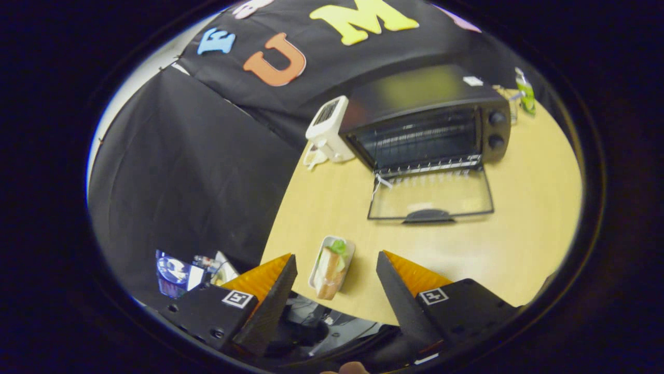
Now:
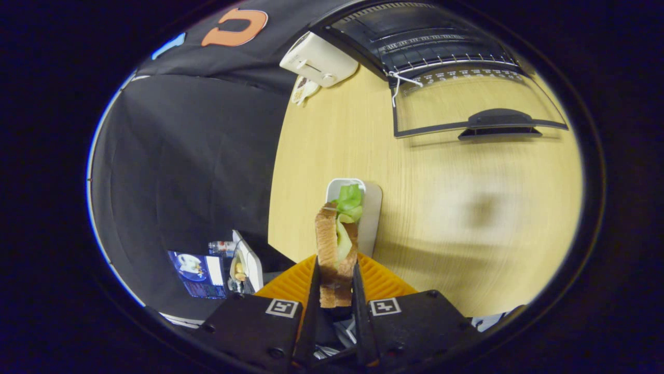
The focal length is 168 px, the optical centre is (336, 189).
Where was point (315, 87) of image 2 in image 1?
[324, 158]
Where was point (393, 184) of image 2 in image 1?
[362, 245]
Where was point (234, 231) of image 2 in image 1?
[219, 252]
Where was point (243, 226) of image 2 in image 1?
[229, 251]
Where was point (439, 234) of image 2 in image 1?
hidden
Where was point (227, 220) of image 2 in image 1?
[216, 241]
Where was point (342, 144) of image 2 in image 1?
[335, 212]
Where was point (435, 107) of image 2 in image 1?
[400, 199]
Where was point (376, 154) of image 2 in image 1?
[356, 224]
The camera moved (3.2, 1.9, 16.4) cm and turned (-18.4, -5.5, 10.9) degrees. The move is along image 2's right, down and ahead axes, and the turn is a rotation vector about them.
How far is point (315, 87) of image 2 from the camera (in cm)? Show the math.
Match in image 1: (324, 158)
Lens distortion: too large to triangulate
Depth ≈ 40.1 cm
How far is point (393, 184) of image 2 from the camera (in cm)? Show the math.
Match in image 1: (362, 245)
Lens distortion: too large to triangulate
Depth ≈ 23.9 cm
